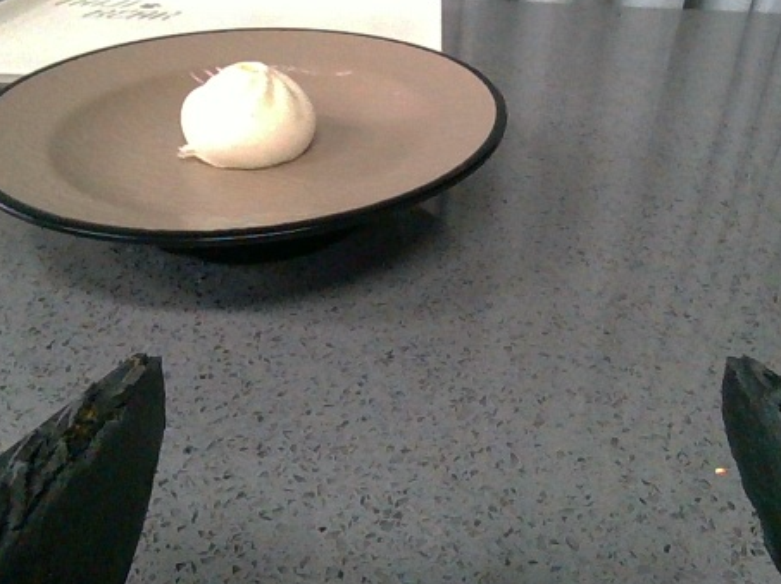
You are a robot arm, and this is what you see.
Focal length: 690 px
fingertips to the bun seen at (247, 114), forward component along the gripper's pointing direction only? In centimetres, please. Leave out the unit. 19.2
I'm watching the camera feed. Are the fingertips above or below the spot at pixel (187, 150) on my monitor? below
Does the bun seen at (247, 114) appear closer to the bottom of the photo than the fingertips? no
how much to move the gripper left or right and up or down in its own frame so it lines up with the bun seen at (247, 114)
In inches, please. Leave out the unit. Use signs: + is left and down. (2.4, 1.3)
